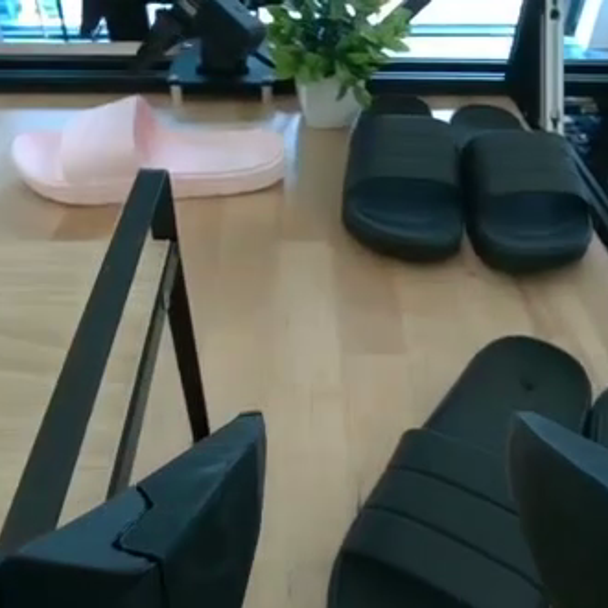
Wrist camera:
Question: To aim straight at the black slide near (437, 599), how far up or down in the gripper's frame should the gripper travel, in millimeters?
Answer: Looks like 134 mm down.

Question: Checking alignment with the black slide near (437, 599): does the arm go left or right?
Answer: That's right.

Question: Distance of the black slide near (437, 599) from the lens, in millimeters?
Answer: Around 250 mm.

